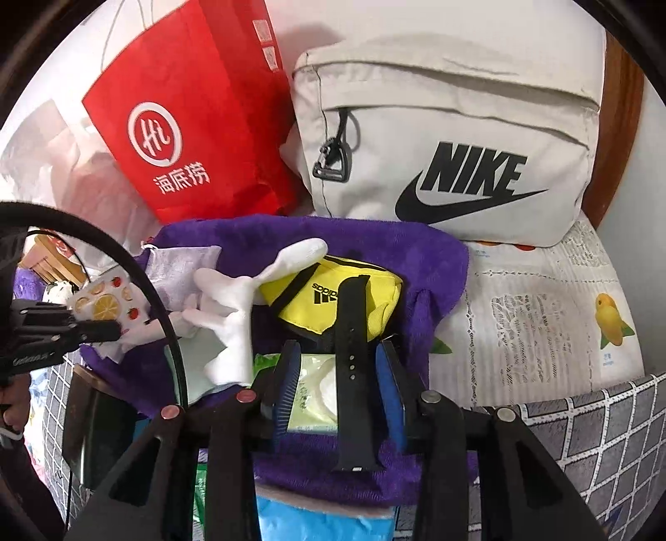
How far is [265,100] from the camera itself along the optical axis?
198mm

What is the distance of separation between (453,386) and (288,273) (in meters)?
0.149

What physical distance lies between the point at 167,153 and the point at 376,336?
277mm

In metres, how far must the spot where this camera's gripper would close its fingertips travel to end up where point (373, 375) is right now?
0.033

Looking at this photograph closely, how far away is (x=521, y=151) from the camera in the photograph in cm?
14.9

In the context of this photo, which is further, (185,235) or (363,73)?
(185,235)

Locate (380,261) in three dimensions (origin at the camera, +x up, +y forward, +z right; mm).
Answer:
(18, 208, 35)

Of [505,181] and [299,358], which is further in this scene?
[505,181]

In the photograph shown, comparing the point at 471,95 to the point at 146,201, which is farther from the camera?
the point at 146,201

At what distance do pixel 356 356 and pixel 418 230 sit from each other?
11.4cm

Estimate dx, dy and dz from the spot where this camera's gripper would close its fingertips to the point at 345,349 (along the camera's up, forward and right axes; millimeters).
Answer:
(-5, 27, 3)

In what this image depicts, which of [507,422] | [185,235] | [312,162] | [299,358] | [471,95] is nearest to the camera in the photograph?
[507,422]

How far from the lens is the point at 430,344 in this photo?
0.152 m

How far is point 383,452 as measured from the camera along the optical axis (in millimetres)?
120

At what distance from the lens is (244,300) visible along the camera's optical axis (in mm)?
163

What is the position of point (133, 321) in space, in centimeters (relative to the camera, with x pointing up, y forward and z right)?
(-3.4, 17.0, -18.0)

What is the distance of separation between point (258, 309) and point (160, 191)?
0.228 m

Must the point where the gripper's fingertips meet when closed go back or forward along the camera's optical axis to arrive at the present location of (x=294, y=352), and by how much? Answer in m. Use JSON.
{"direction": "back", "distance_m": 0.020}

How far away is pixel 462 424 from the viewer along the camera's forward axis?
0.062 m

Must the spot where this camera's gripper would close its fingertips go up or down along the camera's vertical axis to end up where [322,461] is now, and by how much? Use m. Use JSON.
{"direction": "down", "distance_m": 0.075}

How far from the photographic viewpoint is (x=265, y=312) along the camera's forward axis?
0.631 ft

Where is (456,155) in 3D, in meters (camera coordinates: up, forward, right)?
(0.098, 0.165, 0.091)

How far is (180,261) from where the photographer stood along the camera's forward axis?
0.256 metres

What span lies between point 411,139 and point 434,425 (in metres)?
0.186

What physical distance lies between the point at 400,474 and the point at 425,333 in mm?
88

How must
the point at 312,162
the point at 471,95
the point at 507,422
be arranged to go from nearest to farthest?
the point at 507,422 → the point at 471,95 → the point at 312,162

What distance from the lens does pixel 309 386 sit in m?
0.152
